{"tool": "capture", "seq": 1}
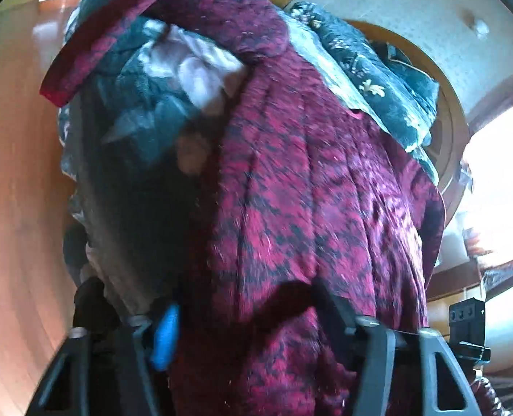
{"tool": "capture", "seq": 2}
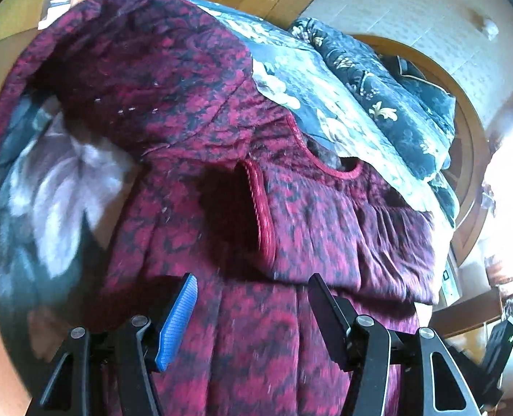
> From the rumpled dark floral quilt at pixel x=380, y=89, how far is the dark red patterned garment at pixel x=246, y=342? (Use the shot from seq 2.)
The distance is about 1087 millimeters.
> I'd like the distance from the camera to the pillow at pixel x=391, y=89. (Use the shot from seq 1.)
858 millimeters or so.
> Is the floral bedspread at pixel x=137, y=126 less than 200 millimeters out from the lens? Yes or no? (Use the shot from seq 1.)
yes
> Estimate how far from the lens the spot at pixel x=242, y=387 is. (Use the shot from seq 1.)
About 69 millimeters from the camera.
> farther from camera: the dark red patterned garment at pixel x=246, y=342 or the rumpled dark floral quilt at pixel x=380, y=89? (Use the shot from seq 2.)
The rumpled dark floral quilt.
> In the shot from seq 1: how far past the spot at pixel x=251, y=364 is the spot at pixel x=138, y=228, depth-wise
Around 44 millimeters deeper.
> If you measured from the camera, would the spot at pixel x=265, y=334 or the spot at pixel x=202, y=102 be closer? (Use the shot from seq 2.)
The spot at pixel x=265, y=334, by the look of it.
